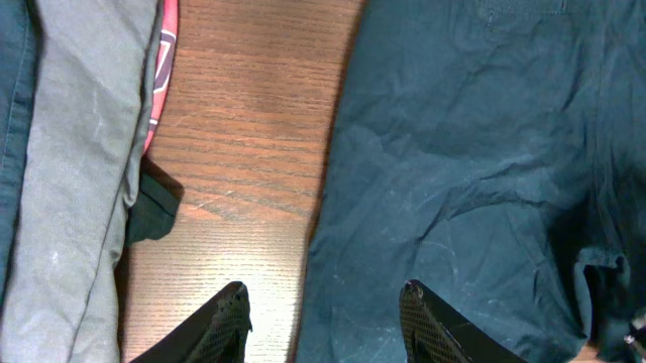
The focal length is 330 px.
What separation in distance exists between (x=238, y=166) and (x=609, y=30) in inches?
15.34

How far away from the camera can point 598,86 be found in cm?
32.6

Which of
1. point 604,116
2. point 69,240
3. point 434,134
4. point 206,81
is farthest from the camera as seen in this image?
point 604,116

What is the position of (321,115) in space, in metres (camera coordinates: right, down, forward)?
(-0.004, -0.059, 0.291)

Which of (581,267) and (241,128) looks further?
(581,267)

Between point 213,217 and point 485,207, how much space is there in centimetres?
24.9

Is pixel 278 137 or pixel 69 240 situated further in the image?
pixel 278 137

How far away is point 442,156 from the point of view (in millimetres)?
299

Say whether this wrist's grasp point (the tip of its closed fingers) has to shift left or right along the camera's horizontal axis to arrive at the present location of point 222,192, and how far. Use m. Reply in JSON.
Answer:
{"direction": "left", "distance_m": 0.087}

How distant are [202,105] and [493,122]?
26.6 centimetres

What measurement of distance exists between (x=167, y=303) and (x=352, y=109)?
23.0cm

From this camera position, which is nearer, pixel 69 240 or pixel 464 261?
pixel 69 240

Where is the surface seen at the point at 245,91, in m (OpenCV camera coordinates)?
(-0.069, -0.078, 0.280)

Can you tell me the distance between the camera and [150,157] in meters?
0.27

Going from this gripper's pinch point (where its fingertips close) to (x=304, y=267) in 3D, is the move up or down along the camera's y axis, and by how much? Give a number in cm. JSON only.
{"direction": "down", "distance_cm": 4.3}

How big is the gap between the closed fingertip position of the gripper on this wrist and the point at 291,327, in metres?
0.22

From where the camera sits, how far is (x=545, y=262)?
1.035ft

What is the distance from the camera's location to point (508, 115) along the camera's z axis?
31.5 cm

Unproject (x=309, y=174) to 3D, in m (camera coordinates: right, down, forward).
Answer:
(-0.015, -0.006, 0.291)

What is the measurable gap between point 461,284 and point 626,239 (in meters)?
0.17

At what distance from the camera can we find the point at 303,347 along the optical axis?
11.28 inches

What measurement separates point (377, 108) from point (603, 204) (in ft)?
0.81

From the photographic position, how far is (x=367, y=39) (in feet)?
0.96

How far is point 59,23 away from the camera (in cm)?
22.5

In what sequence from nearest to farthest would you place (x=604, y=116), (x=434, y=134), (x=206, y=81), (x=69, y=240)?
(x=69, y=240), (x=206, y=81), (x=434, y=134), (x=604, y=116)

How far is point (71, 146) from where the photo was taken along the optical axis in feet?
0.73

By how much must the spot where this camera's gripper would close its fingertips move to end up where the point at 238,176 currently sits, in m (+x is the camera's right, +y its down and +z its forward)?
(-0.074, -0.038, 0.186)
